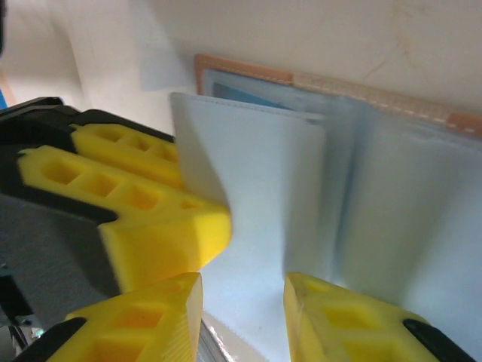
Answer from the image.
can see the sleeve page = Yes
